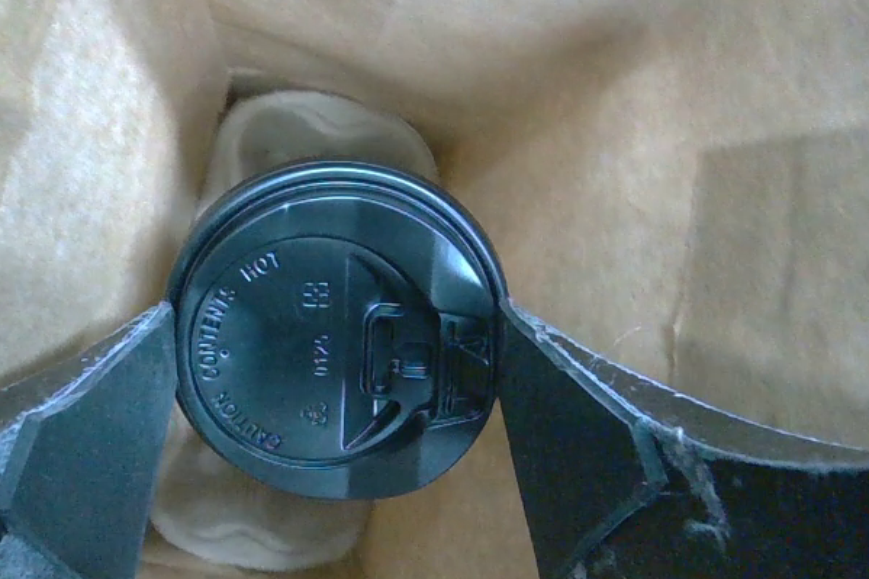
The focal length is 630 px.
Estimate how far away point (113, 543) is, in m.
0.104
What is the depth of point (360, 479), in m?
0.154
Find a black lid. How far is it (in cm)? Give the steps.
Position in the image: (338, 290)
Endpoints: (324, 497), (345, 163)
Apparent size = sqrt((345 - 324)^2 + (497 - 163)^2) = 335 px
True size ≈ 8.2 cm
Depth = focal length * true size / apparent size = 630 * 8.2 / 335 = 15.4 cm
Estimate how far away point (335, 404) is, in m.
0.149
